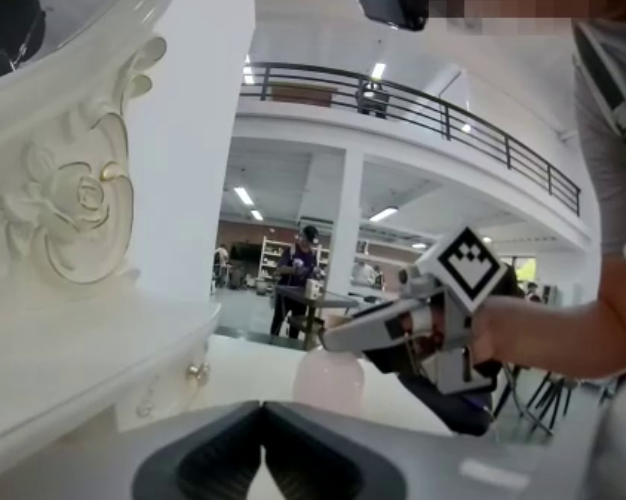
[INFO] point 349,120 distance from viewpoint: 256.6 centimeters
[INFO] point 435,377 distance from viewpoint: 19.3 centimeters
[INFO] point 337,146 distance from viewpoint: 260.4 centimeters
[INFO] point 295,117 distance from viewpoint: 246.0 centimeters
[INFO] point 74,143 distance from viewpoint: 12.2 centimeters
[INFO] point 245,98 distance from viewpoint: 262.2 centimeters
